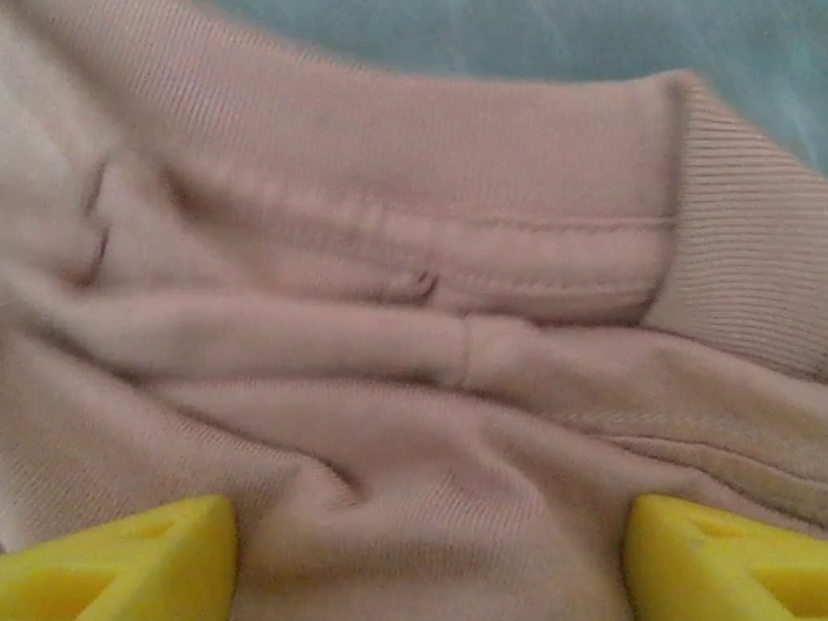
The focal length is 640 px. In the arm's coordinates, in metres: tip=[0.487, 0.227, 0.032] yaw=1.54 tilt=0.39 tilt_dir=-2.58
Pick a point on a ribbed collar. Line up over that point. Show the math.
Ribbed collar: pixel (750, 267)
Spot straight below the gripper: (432, 525)
Offset right in the image ≈ 0.042 m
Offset up in the image ≈ 0.038 m
Image right, in the arm's axes = (cos(yaw), sin(yaw)) = (cos(1.54), sin(1.54)) = (0.031, 1.000)
Image up, in the arm's axes = (-sin(yaw), cos(yaw)) = (-1.000, 0.031)
Move = offset right * image right + offset up * image up = 0.042 * (0.031, 1.000) + 0.038 * (-1.000, 0.031) = (-0.037, 0.043) m
Goal = tip + move = (0.487, 0.227) + (-0.037, 0.043) = (0.450, 0.270) m
Length of the move = sqrt((-0.037)^2 + 0.043^2) = 0.057 m
Already lined up (within 0.02 m)? 0.057 >= 0.02, so no
